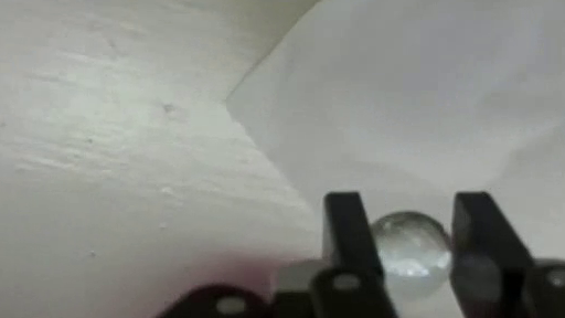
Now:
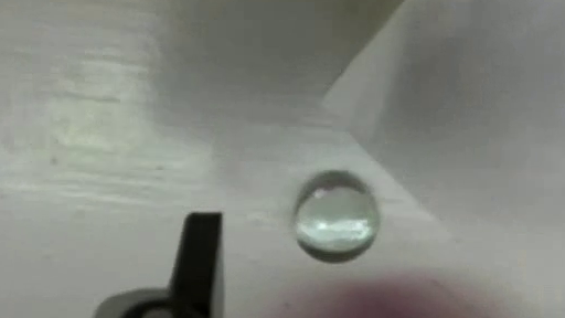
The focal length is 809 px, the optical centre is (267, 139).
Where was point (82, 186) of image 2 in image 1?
[24, 148]
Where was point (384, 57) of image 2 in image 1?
[276, 71]
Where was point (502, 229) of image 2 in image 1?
hidden
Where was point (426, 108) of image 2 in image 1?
[308, 117]
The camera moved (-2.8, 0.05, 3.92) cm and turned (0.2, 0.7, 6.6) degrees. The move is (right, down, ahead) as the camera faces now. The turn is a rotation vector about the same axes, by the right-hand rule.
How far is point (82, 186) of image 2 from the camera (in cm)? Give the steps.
In image 1: (24, 148)
Lens distortion: small
With the camera's turn undone = (24, 148) rotated by (-0.2, -0.7, -6.6) degrees = (16, 179)
Disparity in x = 16 − 82 = -66 px
Pixels from centre = 16 − 267 = -251 px
Depth = (focal length × move right − pixels from centre × move ahead) / disparity = (809 × (-2.8) − (-251) × 3.92) / (-66) = (-2265.2 − (-983.92)) / (-66) = -1281.28 / (-66) = 19.4 cm
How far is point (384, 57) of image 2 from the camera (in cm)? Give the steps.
In image 1: (276, 71)
Lens distortion: small
With the camera's turn undone = (276, 71) rotated by (-0.2, -0.7, -6.6) degrees = (258, 74)
Disparity in x = 258 − 384 = -126 px
Pixels from centre = 258 − 267 = -9 px
Depth = (focal length × move right − pixels from centre × move ahead) / disparity = (809 × (-2.8) − (-9) × 3.92) / (-126) = (-2265.2 − (-35.28)) / (-126) = -2229.92 / (-126) = 17.7 cm
